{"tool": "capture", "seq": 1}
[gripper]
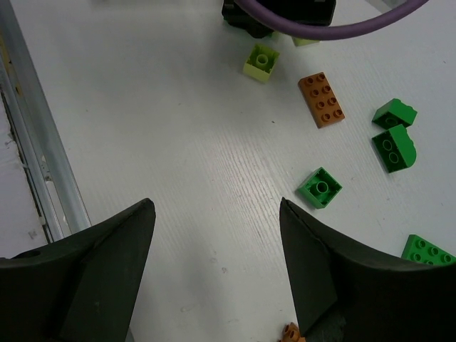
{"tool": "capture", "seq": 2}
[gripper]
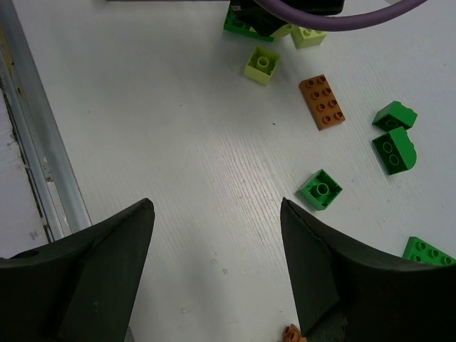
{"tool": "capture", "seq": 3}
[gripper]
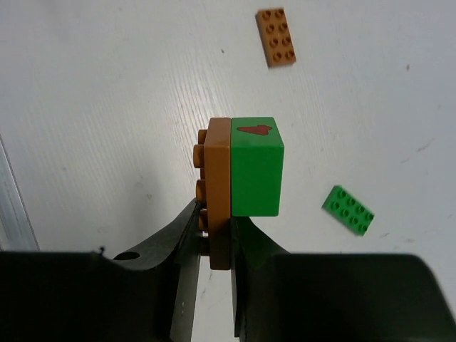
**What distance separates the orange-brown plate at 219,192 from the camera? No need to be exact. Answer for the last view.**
around 4 inches

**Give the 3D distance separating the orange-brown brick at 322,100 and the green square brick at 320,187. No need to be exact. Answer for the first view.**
around 4 inches

